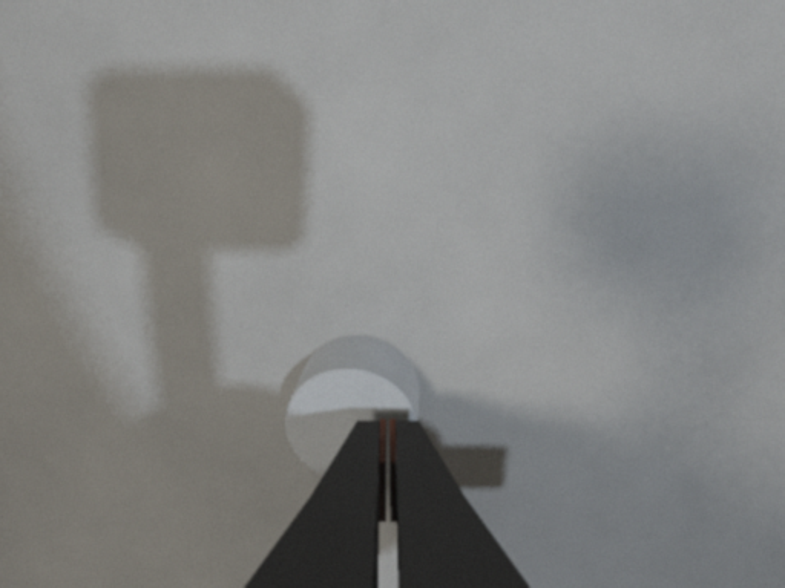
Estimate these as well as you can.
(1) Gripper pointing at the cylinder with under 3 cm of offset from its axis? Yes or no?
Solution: Yes.
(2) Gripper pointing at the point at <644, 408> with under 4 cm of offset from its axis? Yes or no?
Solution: No.
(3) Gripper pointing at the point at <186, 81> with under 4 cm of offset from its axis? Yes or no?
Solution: No.
